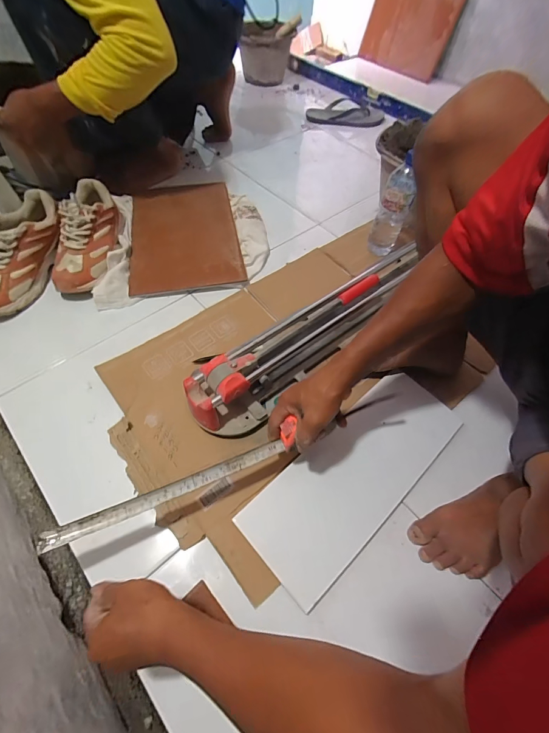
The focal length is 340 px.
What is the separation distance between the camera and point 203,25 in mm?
756

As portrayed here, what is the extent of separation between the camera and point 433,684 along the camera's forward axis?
8.17 inches

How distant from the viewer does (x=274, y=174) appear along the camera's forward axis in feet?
3.526

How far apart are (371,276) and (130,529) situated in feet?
1.974

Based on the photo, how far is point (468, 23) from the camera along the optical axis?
1461 millimetres

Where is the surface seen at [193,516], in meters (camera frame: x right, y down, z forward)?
(-0.118, 0.218, 0.496)

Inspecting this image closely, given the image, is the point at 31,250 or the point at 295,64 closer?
the point at 31,250

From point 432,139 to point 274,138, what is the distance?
985 millimetres

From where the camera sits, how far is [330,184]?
109.9 centimetres

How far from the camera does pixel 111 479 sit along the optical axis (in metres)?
0.528

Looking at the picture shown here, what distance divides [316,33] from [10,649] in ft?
8.953

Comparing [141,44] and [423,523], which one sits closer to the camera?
[423,523]

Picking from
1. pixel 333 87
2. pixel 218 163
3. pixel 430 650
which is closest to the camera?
pixel 430 650

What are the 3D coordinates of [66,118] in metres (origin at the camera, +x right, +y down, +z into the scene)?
(-0.446, -0.532, 0.733)

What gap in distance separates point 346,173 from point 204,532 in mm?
1120

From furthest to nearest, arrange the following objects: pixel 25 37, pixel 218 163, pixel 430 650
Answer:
pixel 218 163
pixel 25 37
pixel 430 650

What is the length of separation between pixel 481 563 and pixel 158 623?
421 millimetres

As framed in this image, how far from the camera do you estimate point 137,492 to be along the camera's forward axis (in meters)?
0.514

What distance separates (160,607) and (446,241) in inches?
18.69

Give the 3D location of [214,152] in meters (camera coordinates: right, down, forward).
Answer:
(-0.199, -0.711, 1.139)

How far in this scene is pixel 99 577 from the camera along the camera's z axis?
456 millimetres

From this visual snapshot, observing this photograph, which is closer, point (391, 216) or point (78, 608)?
point (78, 608)

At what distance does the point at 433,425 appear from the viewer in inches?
23.77
